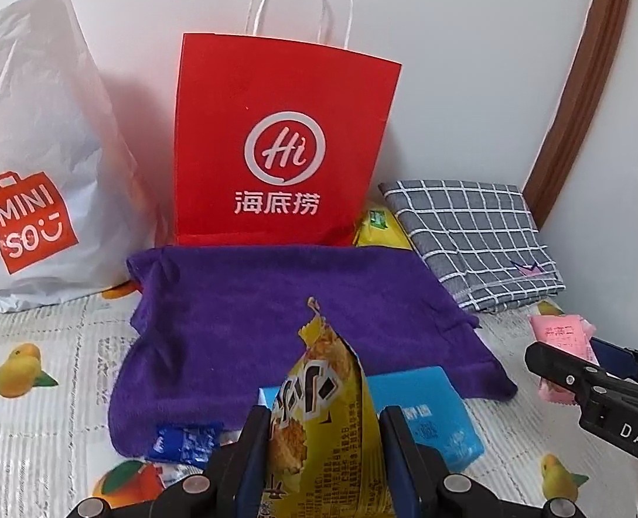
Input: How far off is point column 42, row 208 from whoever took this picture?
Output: around 264 mm
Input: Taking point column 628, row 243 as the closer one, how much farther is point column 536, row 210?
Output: around 180 mm
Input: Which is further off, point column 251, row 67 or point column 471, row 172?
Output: point column 471, row 172
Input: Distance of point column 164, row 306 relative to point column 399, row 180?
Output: around 410 mm
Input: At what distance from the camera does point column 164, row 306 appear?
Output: around 323 mm
